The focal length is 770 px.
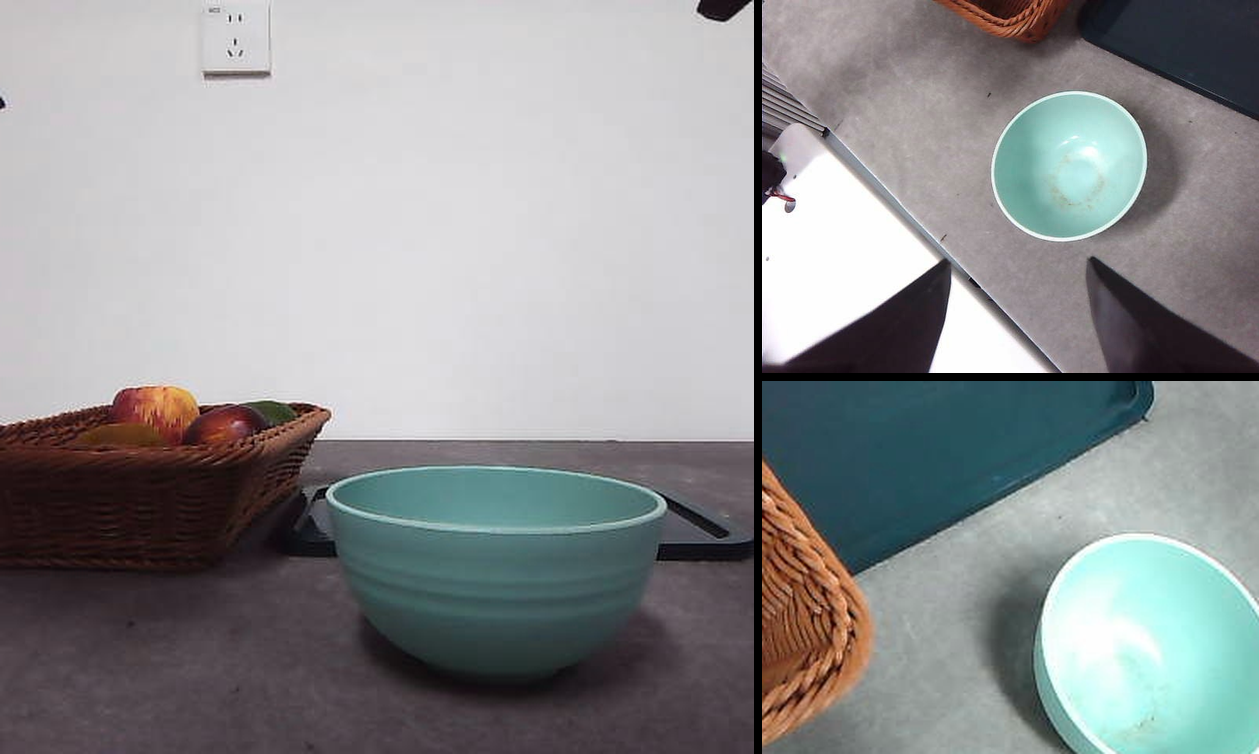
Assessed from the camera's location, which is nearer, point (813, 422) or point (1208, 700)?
point (1208, 700)

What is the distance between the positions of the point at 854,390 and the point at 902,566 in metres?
0.101

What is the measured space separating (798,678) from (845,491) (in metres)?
0.135

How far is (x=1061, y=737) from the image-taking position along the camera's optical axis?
0.361 m

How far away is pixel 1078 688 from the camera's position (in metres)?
0.376

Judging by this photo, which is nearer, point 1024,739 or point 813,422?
point 1024,739

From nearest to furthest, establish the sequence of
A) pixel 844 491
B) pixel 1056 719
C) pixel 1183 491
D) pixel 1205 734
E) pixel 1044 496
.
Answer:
1. pixel 1056 719
2. pixel 1205 734
3. pixel 844 491
4. pixel 1044 496
5. pixel 1183 491

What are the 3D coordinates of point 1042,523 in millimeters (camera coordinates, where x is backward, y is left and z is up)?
(-418, -17, 23)

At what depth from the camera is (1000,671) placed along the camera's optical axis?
0.367 meters

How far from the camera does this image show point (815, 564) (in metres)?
0.294

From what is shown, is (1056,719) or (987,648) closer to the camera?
(1056,719)

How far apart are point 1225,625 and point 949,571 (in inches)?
5.48

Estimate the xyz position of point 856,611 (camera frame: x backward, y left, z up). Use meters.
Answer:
(-0.291, 0.057, -0.016)

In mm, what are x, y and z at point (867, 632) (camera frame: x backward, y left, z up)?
(-290, 53, -24)

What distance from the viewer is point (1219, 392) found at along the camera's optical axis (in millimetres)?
516

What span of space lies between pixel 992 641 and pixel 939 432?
0.119 meters

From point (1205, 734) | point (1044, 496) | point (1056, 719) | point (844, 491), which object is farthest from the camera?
point (1044, 496)

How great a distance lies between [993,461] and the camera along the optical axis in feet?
1.388

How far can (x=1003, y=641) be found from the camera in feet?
1.235

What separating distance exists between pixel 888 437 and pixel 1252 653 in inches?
8.37

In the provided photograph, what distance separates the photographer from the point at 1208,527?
456mm

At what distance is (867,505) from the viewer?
385 mm

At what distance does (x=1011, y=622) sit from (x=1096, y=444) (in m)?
0.133
